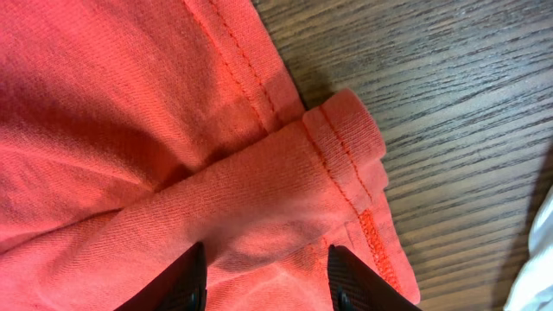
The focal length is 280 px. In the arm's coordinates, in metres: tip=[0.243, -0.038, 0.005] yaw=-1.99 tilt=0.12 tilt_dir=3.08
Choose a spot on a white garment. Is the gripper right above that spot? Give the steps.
White garment: pixel (530, 297)
Going straight down, the gripper lands at: (272, 245)
Error right in the picture ~ 0.127 m
Error up in the picture ~ -0.051 m
Picture right, in the arm's axes = (cos(yaw), sin(yaw)) = (cos(-1.99), sin(-1.99)) = (-0.407, -0.913)
Picture up, in the arm's axes = (-sin(yaw), cos(yaw)) = (0.913, -0.407)
Move = error right * picture right + error up * picture up = 0.127 * (-0.407, -0.913) + (-0.051) * (0.913, -0.407) = (-0.098, -0.095) m
New position = tip + move = (0.243, -0.038) + (-0.098, -0.095) = (0.145, -0.133) m
Distance to move = sqrt((-0.098)**2 + (-0.095)**2) = 0.136 m
Lined up (within 0.02 m)? 0.136 >= 0.02, so no
